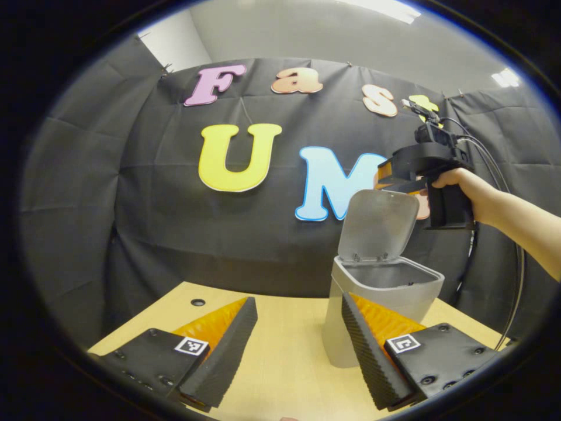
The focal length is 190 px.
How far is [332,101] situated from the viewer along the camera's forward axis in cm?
73.2

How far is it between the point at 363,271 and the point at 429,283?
199 millimetres

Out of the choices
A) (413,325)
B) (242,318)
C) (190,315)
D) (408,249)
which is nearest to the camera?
(413,325)

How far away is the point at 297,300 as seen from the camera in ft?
2.365

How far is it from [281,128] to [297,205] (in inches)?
15.26

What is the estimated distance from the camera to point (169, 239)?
29.60 inches

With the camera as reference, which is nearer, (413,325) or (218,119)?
(413,325)

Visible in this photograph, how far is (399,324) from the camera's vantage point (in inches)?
3.05

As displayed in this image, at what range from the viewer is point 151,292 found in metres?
0.783

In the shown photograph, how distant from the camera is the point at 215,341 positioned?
0.076 meters

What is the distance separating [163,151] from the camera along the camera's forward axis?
0.742m

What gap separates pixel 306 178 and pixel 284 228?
0.792 ft

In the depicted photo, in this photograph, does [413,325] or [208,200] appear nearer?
[413,325]

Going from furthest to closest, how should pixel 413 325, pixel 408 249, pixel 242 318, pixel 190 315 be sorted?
pixel 408 249, pixel 190 315, pixel 242 318, pixel 413 325

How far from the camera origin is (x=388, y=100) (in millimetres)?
725

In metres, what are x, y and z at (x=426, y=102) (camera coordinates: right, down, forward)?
(0.901, -0.803, 0.715)

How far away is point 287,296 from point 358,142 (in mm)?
849

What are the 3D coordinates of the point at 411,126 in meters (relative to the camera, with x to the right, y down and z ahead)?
(0.688, -0.527, 0.721)

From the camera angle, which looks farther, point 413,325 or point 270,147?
point 270,147

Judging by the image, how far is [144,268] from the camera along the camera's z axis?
0.769 m

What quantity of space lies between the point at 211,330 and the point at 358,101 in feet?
3.427

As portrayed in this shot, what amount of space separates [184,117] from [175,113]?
9.0 cm

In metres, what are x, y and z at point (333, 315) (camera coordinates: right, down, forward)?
(0.127, 0.294, 0.379)
